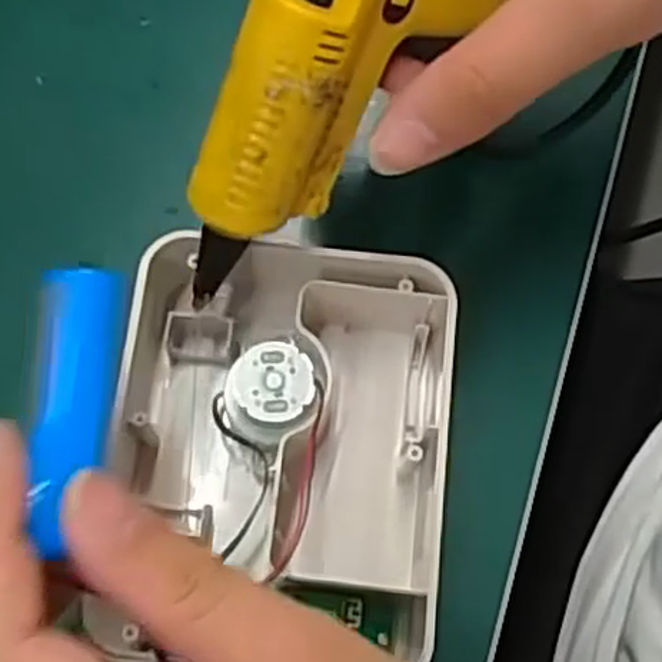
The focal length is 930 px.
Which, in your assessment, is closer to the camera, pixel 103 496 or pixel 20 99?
pixel 103 496

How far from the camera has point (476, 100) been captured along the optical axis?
9.46 inches

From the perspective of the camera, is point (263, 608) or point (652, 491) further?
point (652, 491)

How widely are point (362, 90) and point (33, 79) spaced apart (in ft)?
0.533

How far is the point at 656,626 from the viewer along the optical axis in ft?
1.162

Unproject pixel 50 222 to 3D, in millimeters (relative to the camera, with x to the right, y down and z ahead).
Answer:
(-108, -42, 354)

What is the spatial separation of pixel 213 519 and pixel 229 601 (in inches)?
3.68

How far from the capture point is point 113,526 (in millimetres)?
198

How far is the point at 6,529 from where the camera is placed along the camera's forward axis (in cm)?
18.9

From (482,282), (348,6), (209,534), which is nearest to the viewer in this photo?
(348,6)

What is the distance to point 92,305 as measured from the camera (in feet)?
0.718

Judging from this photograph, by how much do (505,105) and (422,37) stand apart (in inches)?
1.33

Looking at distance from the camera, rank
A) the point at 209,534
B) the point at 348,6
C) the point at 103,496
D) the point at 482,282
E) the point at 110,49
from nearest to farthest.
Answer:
the point at 103,496
the point at 348,6
the point at 209,534
the point at 482,282
the point at 110,49

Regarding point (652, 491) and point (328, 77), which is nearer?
point (328, 77)

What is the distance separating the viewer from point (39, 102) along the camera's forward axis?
0.355m

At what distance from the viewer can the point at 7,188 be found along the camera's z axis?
35.5 cm

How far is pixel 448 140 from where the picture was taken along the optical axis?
24.8 cm

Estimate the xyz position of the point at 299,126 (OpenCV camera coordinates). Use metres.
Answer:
(-0.008, -0.053, 0.241)

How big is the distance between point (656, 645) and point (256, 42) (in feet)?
0.869

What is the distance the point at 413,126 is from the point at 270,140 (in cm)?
3.9

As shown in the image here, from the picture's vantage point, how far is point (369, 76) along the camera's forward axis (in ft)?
0.833

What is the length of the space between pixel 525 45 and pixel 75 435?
5.70 inches

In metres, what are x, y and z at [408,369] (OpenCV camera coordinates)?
(0.026, 0.013, 0.309)
